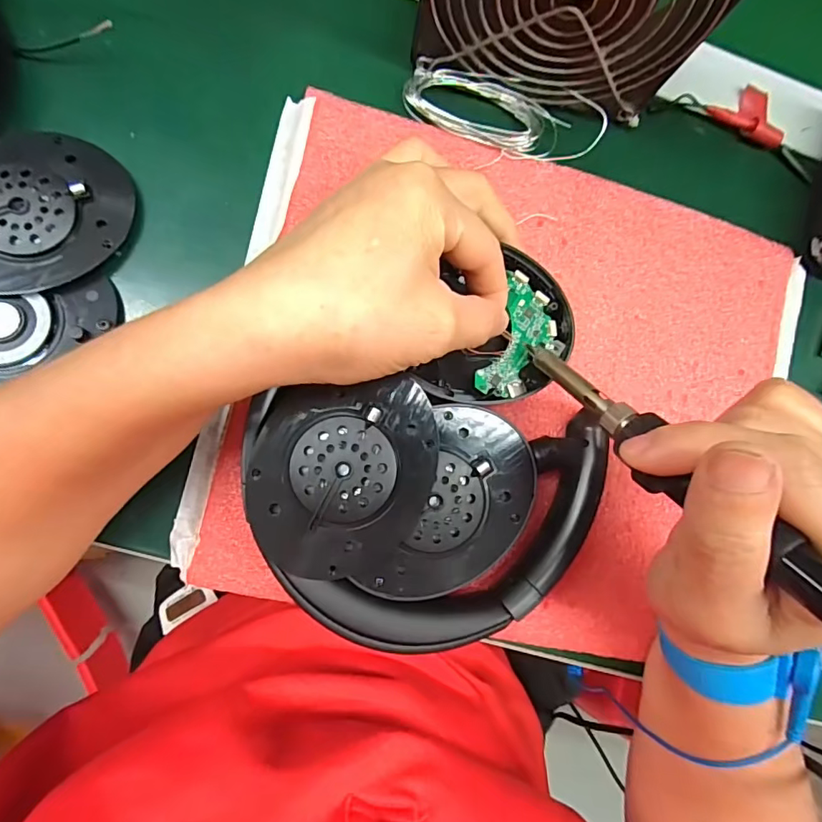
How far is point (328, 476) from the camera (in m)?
0.195
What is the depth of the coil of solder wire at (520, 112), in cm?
24.6
